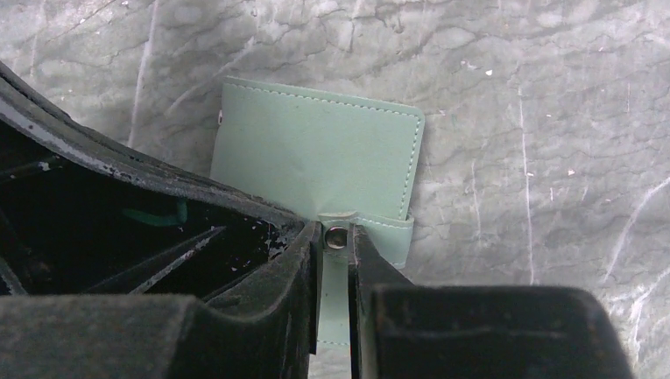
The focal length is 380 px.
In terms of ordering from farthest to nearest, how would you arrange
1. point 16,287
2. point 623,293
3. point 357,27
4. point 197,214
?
point 623,293 > point 357,27 > point 197,214 > point 16,287

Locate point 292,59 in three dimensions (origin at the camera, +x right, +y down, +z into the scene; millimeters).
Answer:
(-17, -51, 151)

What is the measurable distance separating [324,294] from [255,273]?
77 mm

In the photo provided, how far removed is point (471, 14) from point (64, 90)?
0.540 feet

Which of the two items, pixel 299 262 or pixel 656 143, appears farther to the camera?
pixel 656 143

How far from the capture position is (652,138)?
15.6cm

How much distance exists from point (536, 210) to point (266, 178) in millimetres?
117

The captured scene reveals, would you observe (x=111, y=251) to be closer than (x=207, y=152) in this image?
Yes

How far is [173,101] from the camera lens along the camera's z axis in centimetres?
15.5

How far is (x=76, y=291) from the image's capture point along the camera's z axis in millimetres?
100

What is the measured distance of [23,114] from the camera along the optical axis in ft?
0.246

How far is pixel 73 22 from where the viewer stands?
150 millimetres

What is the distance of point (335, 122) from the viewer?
0.155 meters

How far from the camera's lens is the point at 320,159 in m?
0.158

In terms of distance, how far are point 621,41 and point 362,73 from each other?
0.107 m

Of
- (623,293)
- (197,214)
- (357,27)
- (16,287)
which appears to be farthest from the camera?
(623,293)

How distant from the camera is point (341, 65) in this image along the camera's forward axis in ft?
0.497

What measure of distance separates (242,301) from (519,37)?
144 mm

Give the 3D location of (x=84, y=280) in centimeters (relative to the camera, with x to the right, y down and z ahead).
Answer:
(-6.4, 2.3, 10.0)

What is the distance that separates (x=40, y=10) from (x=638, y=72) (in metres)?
0.239

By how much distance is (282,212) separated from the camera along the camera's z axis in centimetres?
14.3

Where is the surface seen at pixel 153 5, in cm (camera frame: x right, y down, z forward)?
(-7.0, -7.1, 14.8)
